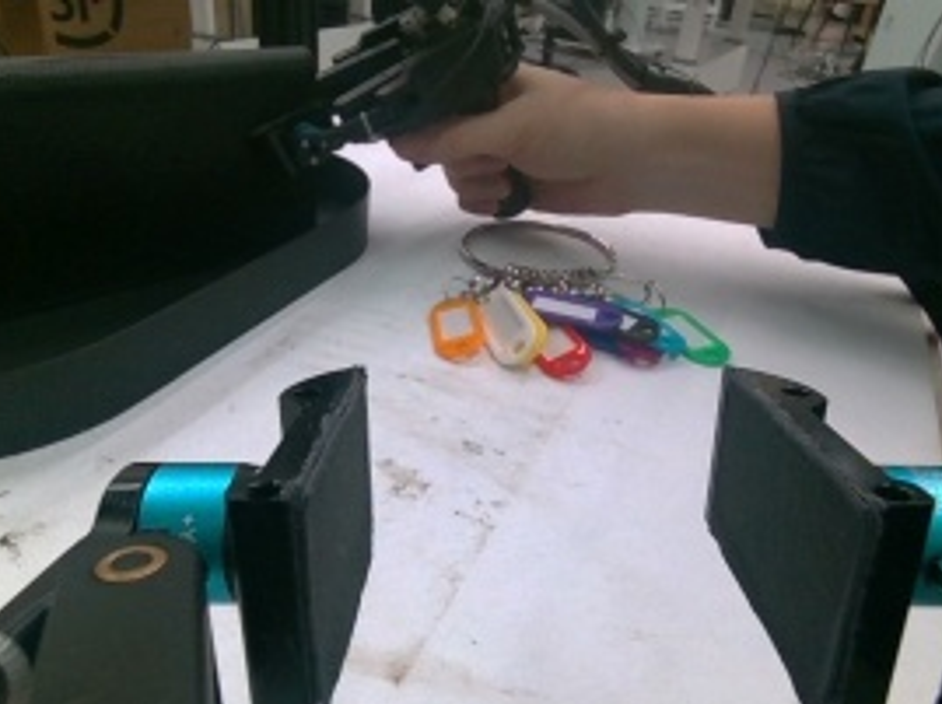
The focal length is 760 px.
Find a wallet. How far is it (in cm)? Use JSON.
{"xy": [61, 180], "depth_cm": 29.8}
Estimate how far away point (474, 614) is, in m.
0.21
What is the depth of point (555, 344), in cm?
32.7
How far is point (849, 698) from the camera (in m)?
0.08
